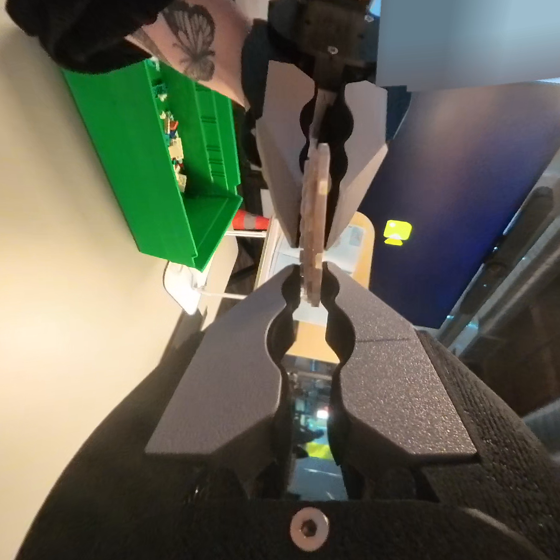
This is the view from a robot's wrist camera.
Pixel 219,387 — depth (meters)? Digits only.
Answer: 0.079
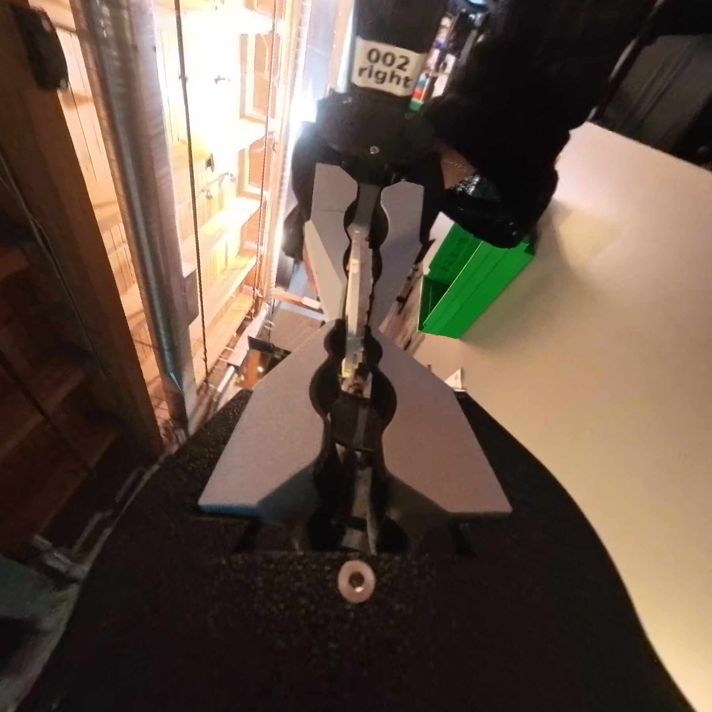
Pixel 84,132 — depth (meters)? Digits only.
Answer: 2.631
